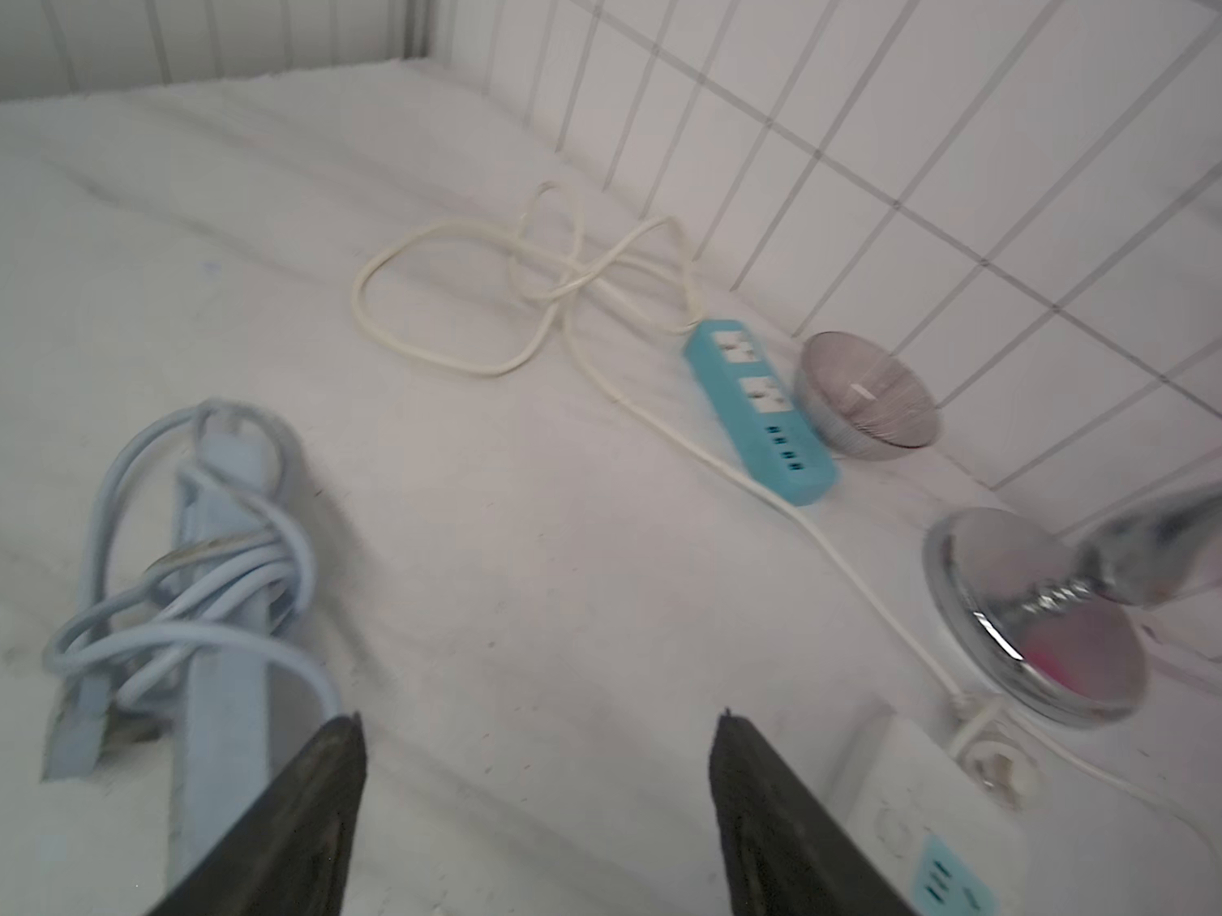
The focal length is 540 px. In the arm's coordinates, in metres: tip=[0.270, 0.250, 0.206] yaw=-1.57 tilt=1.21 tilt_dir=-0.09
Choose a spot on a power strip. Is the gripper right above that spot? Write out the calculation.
Power strip: pixel (924, 822)
Going straight down, the gripper lands at: (430, 876)
Error right in the image ≈ 0.240 m
Error up in the image ≈ 0.026 m
Image right, in the arm's axes = (cos(yaw), sin(yaw)) = (cos(-1.57), sin(-1.57)) = (0.001, -1.000)
Image up, in the arm's axes = (-sin(yaw), cos(yaw)) = (1.000, 0.001)
Move = error right × image right + error up × image up = 0.240 × (0.001, -1.000) + 0.026 × (1.000, 0.001) = (0.026, -0.240) m
Goal = tip + move = (0.270, 0.250) + (0.026, -0.240) = (0.296, 0.010) m
Length of the move = √(0.026² + (-0.240)²) = 0.241 m
Lined up (within 0.02 m)? 0.241 ≥ 0.02, so no
